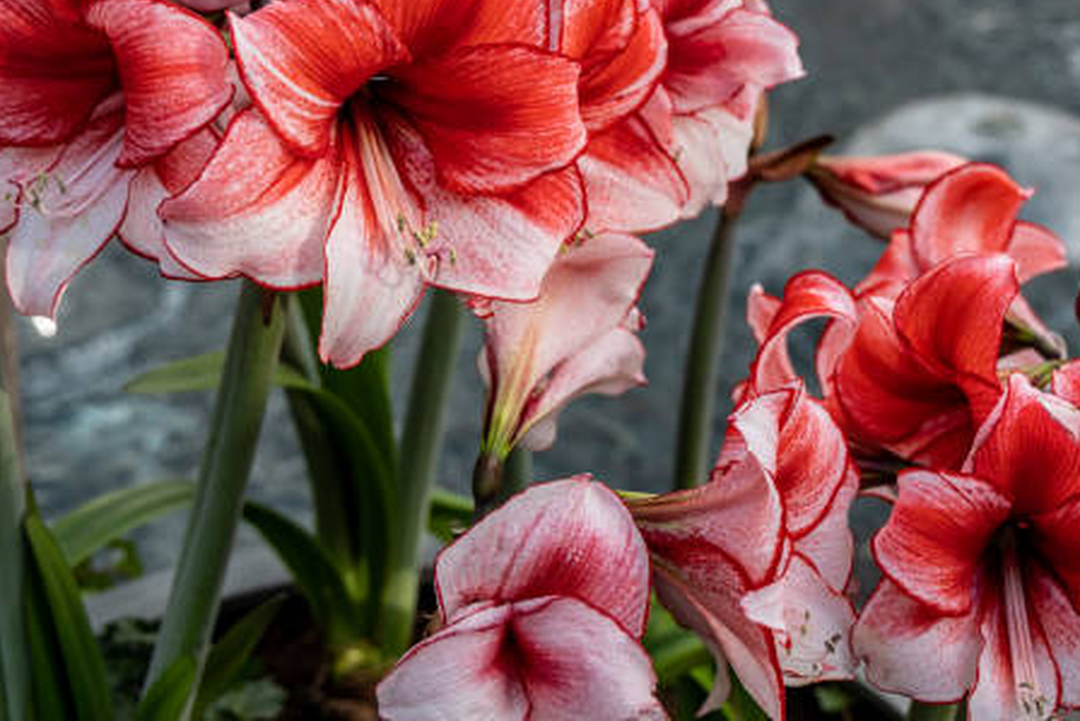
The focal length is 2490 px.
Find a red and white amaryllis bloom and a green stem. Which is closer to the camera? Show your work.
Red and white amaryllis bloom: at (394, 143), depth ≈ 94.8 cm
Green stem: at (220, 481), depth ≈ 112.0 cm
Compare the depths: 94.8 < 112.0
Closer: red and white amaryllis bloom
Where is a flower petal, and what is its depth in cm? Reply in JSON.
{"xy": [370, 251], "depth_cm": 92.9}
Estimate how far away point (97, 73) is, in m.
0.949
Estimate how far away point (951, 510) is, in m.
0.926
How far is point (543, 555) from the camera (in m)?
0.889
